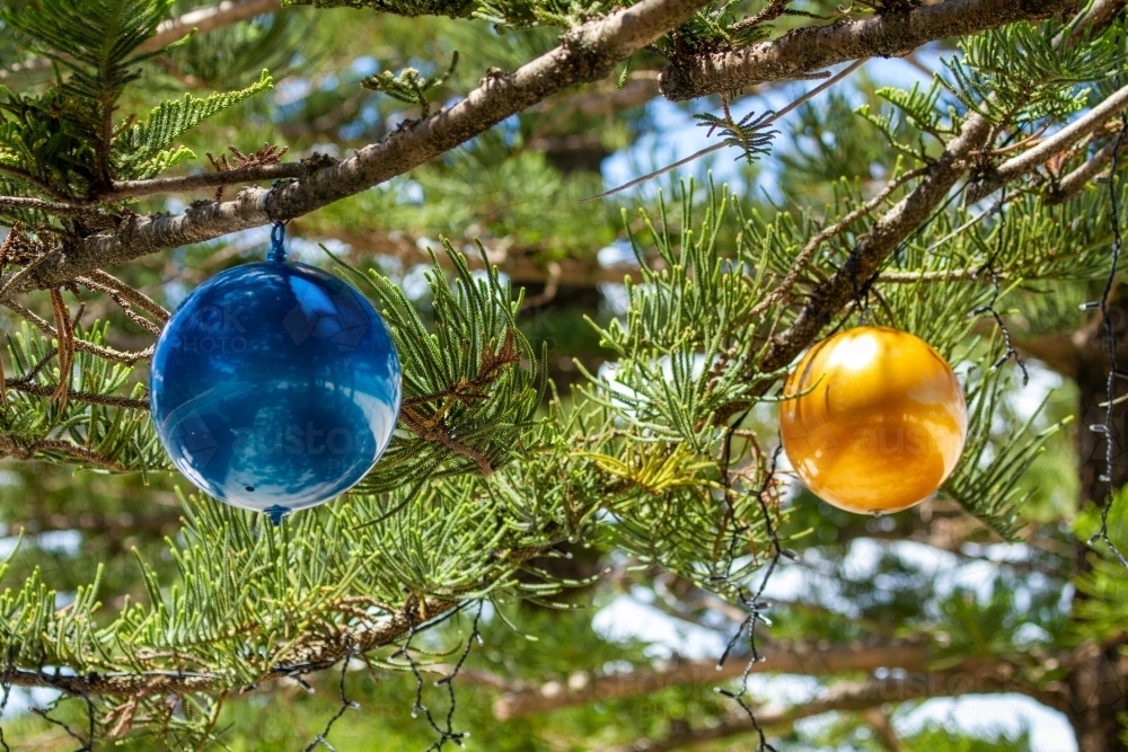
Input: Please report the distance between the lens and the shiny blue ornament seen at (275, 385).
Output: Around 1.40 meters.
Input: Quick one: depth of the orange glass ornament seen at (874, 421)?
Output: Around 1.65 meters.
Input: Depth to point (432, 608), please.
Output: Around 1.82 meters.
